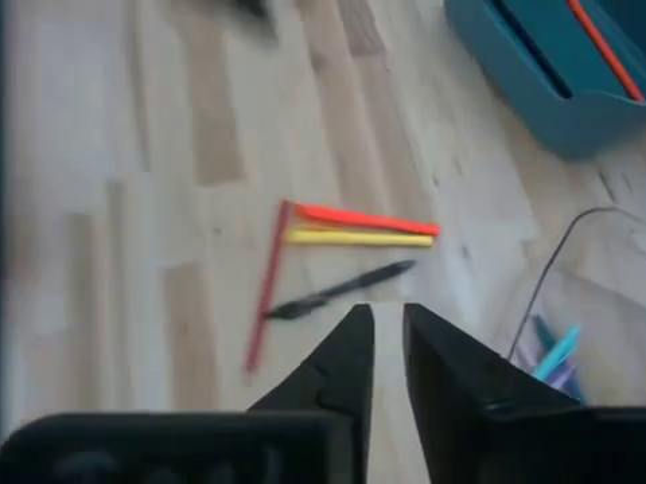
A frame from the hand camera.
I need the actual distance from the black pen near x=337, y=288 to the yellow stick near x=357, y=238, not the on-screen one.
4.9 centimetres

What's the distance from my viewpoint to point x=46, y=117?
46.1 centimetres

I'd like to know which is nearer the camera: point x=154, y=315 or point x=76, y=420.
point x=76, y=420

